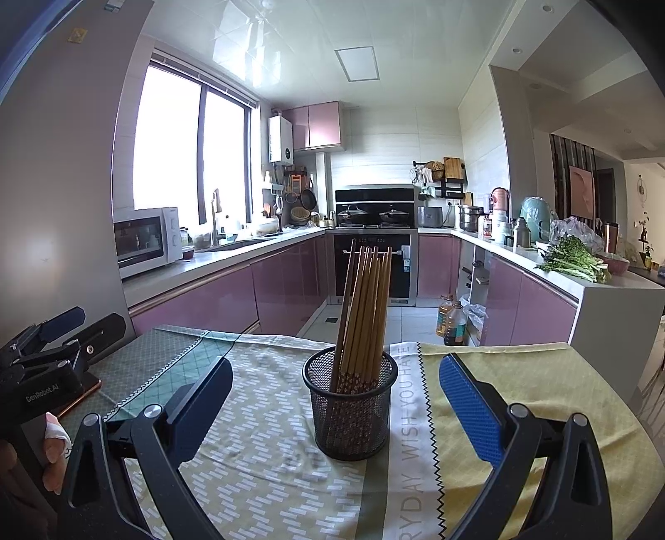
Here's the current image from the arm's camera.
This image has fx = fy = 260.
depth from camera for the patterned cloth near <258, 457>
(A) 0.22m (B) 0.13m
A
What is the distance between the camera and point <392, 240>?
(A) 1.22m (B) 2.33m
B
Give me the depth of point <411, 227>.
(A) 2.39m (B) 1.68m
A
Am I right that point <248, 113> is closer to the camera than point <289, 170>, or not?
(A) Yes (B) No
A
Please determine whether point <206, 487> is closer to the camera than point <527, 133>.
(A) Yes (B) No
A
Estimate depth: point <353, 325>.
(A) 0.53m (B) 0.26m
B
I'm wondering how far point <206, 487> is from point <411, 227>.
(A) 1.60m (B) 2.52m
B
